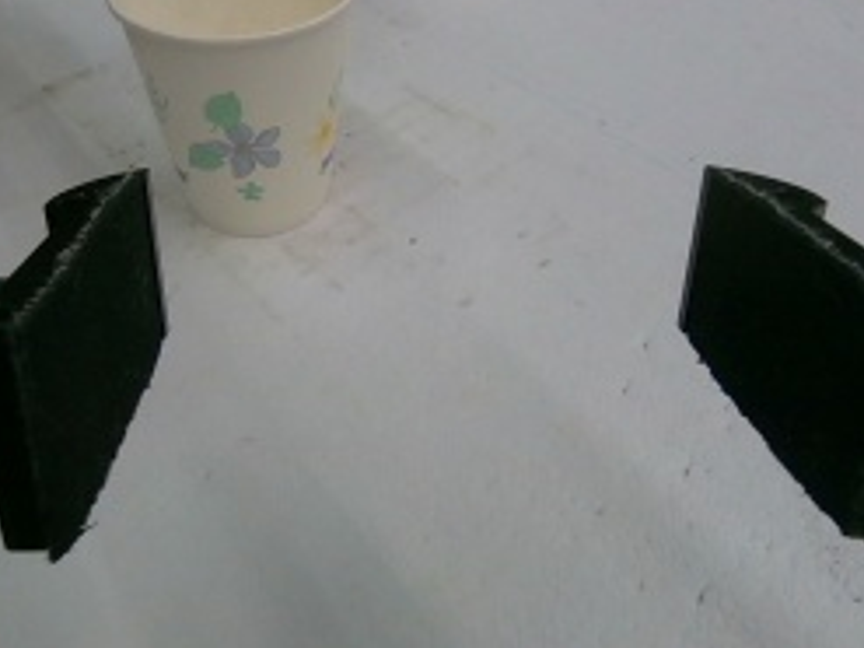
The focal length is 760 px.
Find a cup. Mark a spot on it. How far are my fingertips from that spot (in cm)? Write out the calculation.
Where the fingertips would meet: pixel (423, 302), depth ≈ 11.2 cm
Cup: pixel (225, 1), depth ≈ 25.4 cm
Ahead = object depth - fingertip depth = 25.4 - 11.2 = 14.2 cm
Right of the fingertips ≈ -5.5 cm
Down from the fingertips ≈ -9.2 cm
Straight-line distance = √(ahead² + right² + down²) = √(14.2² + (-5.5)² + (-9.2)²) = 17.8 cm
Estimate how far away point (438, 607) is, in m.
0.177
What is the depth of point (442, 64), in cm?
34.2
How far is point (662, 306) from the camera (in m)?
0.241
